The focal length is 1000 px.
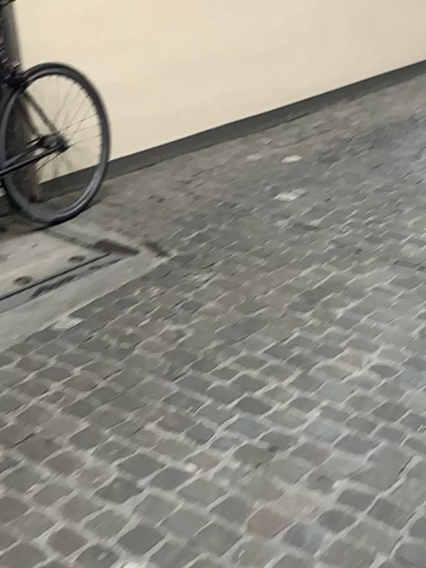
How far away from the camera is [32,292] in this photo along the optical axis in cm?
373

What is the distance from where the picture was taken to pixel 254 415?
2858 mm

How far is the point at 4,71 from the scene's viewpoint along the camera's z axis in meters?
3.97

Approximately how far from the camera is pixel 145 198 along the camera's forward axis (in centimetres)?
461

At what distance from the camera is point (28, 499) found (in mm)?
2511

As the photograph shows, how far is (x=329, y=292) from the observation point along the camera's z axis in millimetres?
3643

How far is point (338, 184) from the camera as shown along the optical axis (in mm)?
4743

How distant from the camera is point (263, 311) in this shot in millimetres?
3504

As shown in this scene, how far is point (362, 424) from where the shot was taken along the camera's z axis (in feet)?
9.19

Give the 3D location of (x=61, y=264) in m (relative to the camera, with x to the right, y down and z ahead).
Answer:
(-0.59, -0.08, 3.96)
